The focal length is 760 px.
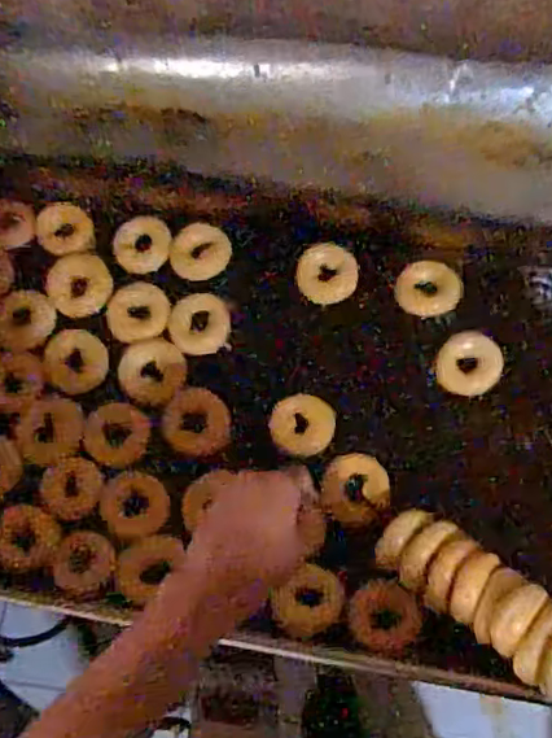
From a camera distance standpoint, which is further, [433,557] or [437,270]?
[437,270]

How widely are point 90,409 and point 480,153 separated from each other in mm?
514

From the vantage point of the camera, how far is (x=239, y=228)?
89.7 centimetres

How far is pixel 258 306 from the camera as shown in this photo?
0.897 m

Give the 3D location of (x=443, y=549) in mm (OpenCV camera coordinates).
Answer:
(161, 173, 699)

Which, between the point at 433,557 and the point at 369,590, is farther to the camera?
the point at 369,590

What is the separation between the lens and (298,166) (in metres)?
0.867

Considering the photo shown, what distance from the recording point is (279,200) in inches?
34.73

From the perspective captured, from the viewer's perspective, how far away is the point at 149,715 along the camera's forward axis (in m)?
0.840

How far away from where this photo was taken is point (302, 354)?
0.890 metres

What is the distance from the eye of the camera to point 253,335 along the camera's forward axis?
0.897m

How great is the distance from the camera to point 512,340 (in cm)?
86.2

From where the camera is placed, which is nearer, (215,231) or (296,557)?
(296,557)

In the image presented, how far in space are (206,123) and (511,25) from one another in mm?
331

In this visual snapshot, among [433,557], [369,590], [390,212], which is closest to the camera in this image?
[433,557]

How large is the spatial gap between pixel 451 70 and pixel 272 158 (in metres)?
0.210

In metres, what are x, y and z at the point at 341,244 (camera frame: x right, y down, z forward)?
(0.078, -0.140, 0.885)

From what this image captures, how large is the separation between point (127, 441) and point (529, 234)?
1.662ft

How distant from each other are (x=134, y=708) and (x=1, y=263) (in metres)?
0.521

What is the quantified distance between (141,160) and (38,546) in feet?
1.448

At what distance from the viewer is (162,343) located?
2.912ft

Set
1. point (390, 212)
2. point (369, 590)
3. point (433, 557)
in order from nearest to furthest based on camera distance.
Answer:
point (433, 557) → point (369, 590) → point (390, 212)

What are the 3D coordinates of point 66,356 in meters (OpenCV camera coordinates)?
(-0.238, -0.011, 0.899)
